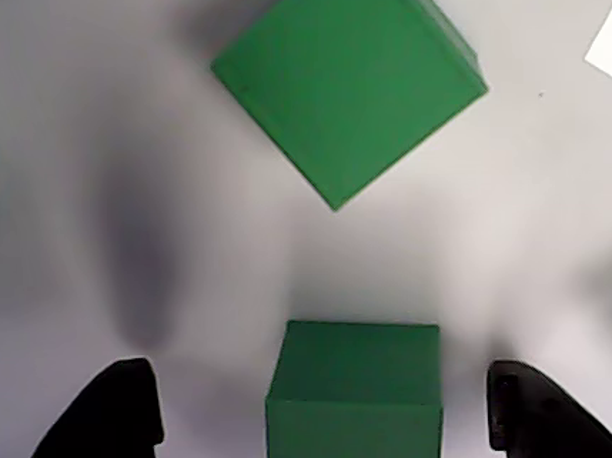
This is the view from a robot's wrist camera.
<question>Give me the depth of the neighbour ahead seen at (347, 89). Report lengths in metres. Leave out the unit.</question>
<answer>0.079</answer>
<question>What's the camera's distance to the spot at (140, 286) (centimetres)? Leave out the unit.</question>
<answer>11.1</answer>
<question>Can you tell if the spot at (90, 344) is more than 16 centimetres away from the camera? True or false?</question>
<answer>False</answer>
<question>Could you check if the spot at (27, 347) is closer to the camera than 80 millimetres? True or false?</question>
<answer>False</answer>
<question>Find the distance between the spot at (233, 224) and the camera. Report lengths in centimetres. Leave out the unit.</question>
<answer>10.6</answer>
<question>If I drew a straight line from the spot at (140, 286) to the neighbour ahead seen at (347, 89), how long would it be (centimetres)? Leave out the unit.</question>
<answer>4.9</answer>
